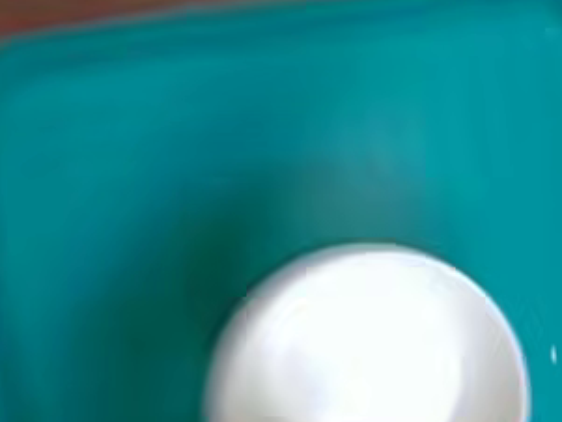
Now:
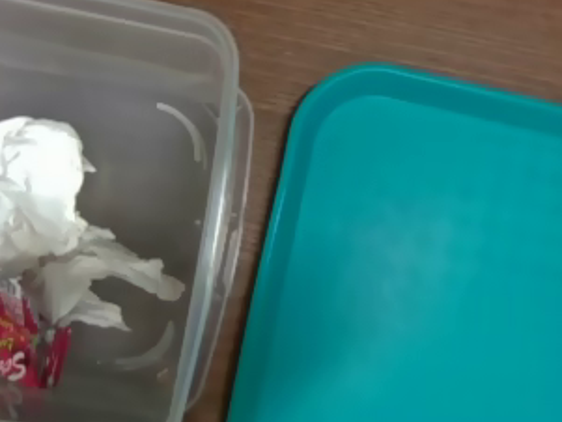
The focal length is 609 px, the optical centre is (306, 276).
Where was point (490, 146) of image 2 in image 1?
[206, 87]
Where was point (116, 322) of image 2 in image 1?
out of view
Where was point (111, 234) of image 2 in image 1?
out of view
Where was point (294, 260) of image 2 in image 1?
[21, 320]
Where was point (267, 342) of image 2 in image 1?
out of view
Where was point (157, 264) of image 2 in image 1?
out of view
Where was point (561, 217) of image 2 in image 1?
[332, 141]
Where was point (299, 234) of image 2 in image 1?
[15, 287]
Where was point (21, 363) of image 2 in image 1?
out of view
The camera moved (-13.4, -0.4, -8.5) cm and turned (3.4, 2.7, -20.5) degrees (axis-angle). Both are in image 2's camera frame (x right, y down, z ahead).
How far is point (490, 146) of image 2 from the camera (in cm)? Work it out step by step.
Match in image 1: (206, 87)
Lens distortion: small
Without the rotation = (206, 87) rotated by (-3.4, -2.7, 20.5) degrees = (245, 97)
Disparity in x = 245 − 490 = -245 px
Pixels from centre = 245 − 306 = -61 px
Depth = (focal length × move right − pixels from centre × move ahead) ÷ disparity = (609 × (-13.4) − (-61) × (-8.5)) ÷ (-245) = (-8160.6 − 518.5) ÷ (-245) = -8679.1 ÷ (-245) = 35.4 cm
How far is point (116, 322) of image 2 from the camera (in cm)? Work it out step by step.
Match in image 1: out of view, so can't triangulate
Depth by eye ≈ 33.1 cm
